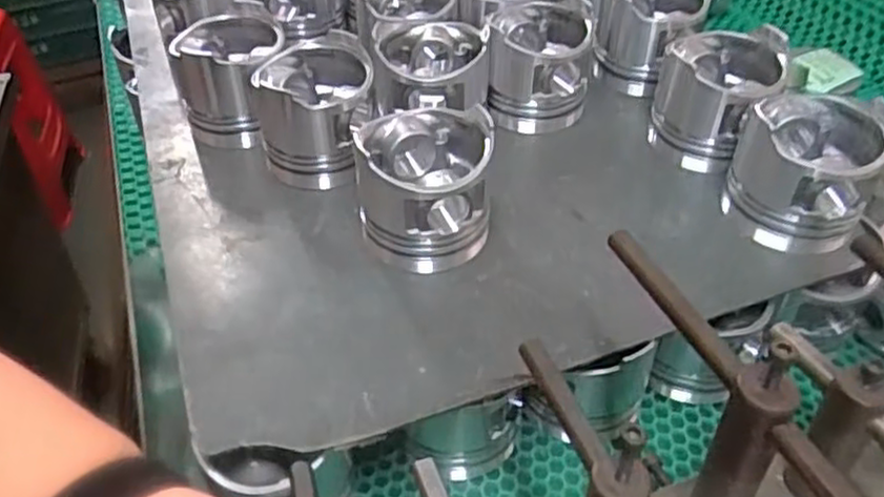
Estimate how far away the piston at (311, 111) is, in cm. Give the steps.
Opposite edges: (318, 36), (317, 190)
Actual size ≈ 12.5 cm
Size in pixels = √((318 − 317)² + (190 − 36)²) = 154 px
Focal length ≈ 740 px
Depth = focal length × actual size / size in pixels = 740 × 12.5 / 154 = 60.1 cm
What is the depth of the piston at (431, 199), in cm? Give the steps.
Opposite edges: (424, 107), (423, 274)
Actual size ≈ 12.1 cm
Size in pixels = √((424 − 423)² + (274 − 107)²) = 167 px
Depth = focal length × actual size / size in pixels = 740 × 12.1 / 167 = 53.6 cm
